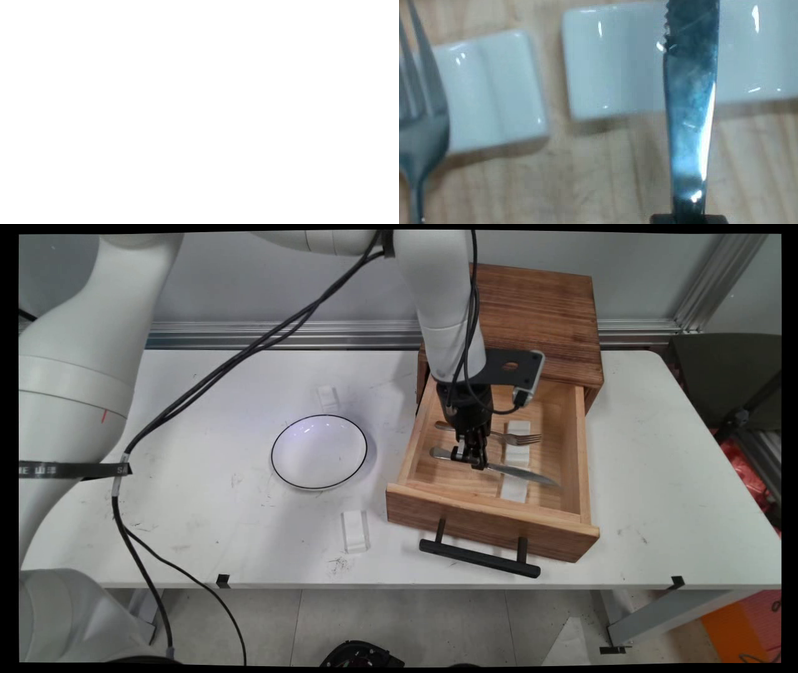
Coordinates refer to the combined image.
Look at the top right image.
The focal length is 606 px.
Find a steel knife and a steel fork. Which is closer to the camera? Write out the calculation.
Steel knife: at (690, 91), depth ≈ 17.6 cm
Steel fork: at (408, 120), depth ≈ 24.4 cm
Comparison: 17.6 < 24.4
Closer to the camera: steel knife
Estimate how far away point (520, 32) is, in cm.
24.4
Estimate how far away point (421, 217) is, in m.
0.25
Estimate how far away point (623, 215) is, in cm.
26.1
